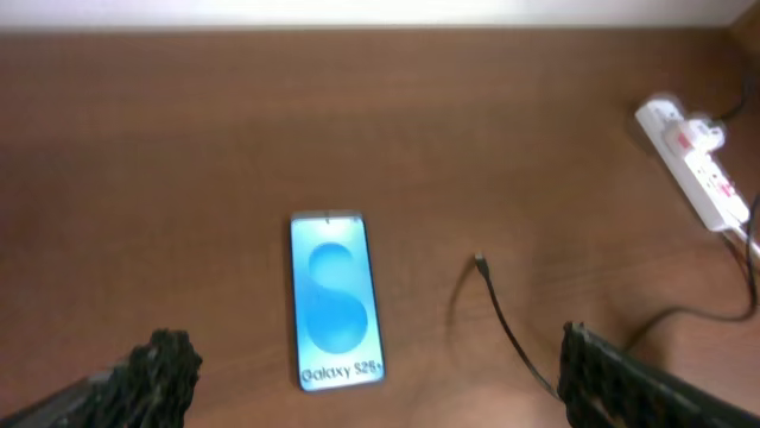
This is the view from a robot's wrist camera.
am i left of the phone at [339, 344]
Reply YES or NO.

NO

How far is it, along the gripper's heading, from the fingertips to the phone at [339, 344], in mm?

183 mm

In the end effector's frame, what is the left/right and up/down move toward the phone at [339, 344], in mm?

36 mm to the left; 179 mm down

